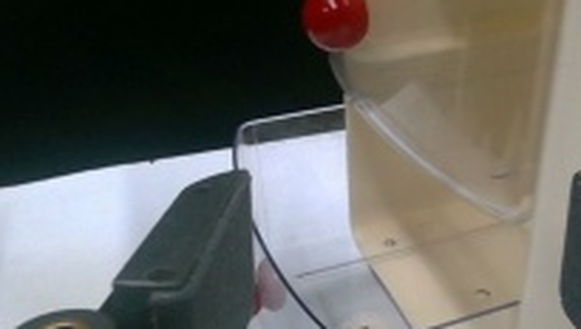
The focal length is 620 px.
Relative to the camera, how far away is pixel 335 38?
15.4 centimetres

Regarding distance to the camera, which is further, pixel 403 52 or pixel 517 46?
pixel 403 52

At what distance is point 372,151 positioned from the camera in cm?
24.7

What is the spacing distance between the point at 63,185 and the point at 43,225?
0.04m

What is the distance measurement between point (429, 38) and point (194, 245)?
0.08 meters

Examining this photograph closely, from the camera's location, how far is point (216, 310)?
0.263 ft

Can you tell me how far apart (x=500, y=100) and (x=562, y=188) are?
0.02 m

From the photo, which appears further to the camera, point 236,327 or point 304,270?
point 304,270

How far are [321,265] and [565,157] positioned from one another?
162 mm

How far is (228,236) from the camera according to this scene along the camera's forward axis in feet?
0.29

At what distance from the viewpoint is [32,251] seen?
1.021ft

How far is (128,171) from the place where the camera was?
0.37 metres

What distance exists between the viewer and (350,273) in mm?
270

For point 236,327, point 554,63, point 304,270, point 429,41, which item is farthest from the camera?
point 304,270

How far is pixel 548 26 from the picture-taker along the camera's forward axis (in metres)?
0.11

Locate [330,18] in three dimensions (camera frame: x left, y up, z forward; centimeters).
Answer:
(-1.0, 3.6, 15.2)

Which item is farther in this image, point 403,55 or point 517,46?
point 403,55

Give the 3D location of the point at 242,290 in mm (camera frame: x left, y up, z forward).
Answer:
(7, -20, 96)

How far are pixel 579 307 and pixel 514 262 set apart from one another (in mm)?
47

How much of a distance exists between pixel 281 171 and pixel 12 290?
137 millimetres

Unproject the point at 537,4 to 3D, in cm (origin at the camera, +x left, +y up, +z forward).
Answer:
(-4.5, 2.9, 11.0)

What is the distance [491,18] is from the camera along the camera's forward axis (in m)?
0.12

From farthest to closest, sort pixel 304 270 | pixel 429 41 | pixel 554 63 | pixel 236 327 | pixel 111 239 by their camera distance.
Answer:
1. pixel 111 239
2. pixel 304 270
3. pixel 429 41
4. pixel 554 63
5. pixel 236 327
